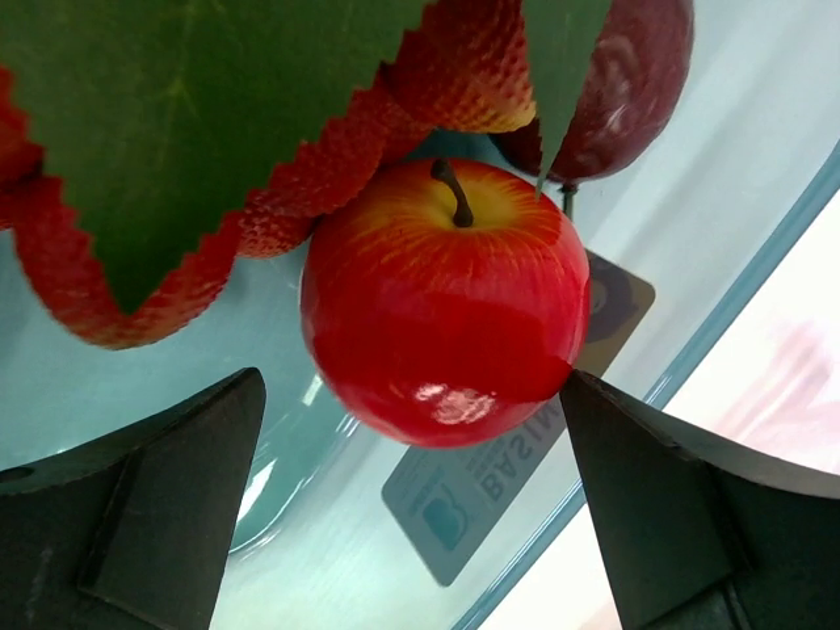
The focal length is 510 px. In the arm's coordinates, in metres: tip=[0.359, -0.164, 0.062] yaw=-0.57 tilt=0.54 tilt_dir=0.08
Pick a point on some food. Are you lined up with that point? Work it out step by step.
Food: at (444, 307)
Going straight down, the gripper lands at: (415, 386)
Gap right in the image: about 0.000 m
Gap up in the image: about 0.036 m
Image right, in the arm's axes = (cos(yaw), sin(yaw)) = (cos(-0.57), sin(-0.57)) = (0.842, -0.540)
Image up, in the arm's axes = (-sin(yaw), cos(yaw)) = (0.540, 0.842)
Move = gap right * image right + gap up * image up = 0.000 * (0.842, -0.540) + 0.036 * (0.540, 0.842) = (0.019, 0.030) m
Goal = tip + move = (0.359, -0.164) + (0.019, 0.030) = (0.378, -0.134) m
Distance to move = sqrt(0.019^2 + 0.030^2) = 0.036 m
Lined up (within 0.02 m)? 0.036 >= 0.02, so no
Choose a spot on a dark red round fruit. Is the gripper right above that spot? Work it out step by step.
Dark red round fruit: at (639, 64)
Going straight down, the gripper lands at: (415, 386)
Gap right in the image: about 0.059 m
Gap up in the image: about 0.083 m
Image right, in the arm's axes = (cos(yaw), sin(yaw)) = (cos(-0.57), sin(-0.57)) = (0.842, -0.540)
Image up, in the arm's axes = (-sin(yaw), cos(yaw)) = (0.540, 0.842)
Move = gap right * image right + gap up * image up = 0.059 * (0.842, -0.540) + 0.083 * (0.540, 0.842) = (0.094, 0.038) m
Goal = tip + move = (0.359, -0.164) + (0.094, 0.038) = (0.453, -0.126) m
Distance to move = sqrt(0.094^2 + 0.038^2) = 0.101 m
Lined up (within 0.02 m)? 0.101 >= 0.02, so no
